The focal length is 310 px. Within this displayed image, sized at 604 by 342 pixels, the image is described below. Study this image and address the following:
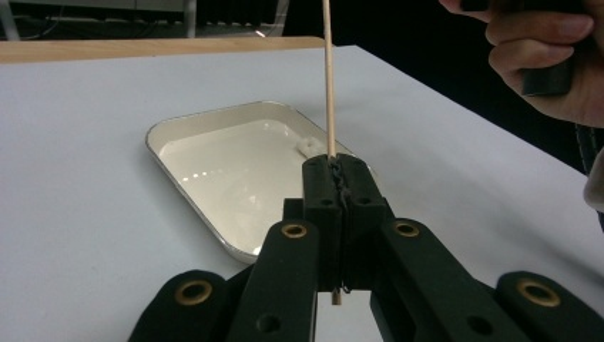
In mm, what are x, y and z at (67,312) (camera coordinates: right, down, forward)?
(-113, 68, 148)

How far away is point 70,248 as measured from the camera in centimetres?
17.1

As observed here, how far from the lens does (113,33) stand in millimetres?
1654

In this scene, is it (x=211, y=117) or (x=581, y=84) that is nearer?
(x=581, y=84)

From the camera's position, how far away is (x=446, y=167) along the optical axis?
0.347 m

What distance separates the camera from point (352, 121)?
37.0cm

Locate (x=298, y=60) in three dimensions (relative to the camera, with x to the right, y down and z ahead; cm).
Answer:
(-0.6, -17.0, 47.4)

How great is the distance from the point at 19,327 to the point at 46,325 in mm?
10

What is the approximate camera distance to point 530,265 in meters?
0.260

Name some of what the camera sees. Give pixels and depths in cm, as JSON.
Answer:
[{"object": "metal tray", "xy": [187, 123], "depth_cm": 26.1}]

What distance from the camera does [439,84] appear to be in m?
0.857

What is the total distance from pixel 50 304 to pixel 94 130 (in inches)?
5.72

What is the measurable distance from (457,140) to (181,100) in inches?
13.51

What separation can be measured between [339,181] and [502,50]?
0.166 meters

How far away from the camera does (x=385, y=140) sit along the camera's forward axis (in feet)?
1.170

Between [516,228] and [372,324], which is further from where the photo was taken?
[516,228]

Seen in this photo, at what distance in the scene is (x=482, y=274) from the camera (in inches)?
9.38

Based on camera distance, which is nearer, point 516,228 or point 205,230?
point 205,230
